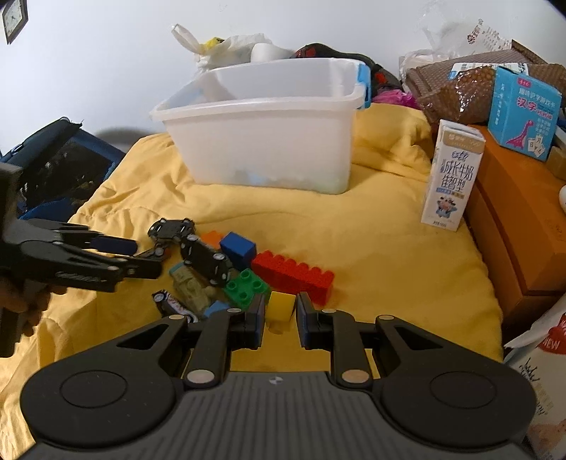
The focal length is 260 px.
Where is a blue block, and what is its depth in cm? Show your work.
Position in the image: (237, 249)
Opposite edges: (227, 233), (251, 263)
Apparent size = √((251 - 227)² + (263 - 233)²) = 38 px
True size ≈ 3.7 cm
Distance = focal length × true size / apparent size = 260 × 3.7 / 38 = 25.3 cm
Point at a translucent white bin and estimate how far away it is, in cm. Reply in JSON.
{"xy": [261, 155], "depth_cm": 31.7}
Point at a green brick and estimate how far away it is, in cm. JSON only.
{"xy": [245, 288], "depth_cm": 22.0}
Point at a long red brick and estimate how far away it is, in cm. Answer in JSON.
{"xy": [293, 274], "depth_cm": 21.9}
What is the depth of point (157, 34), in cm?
58.1
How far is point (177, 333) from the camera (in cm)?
7.5
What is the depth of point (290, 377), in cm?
5.6
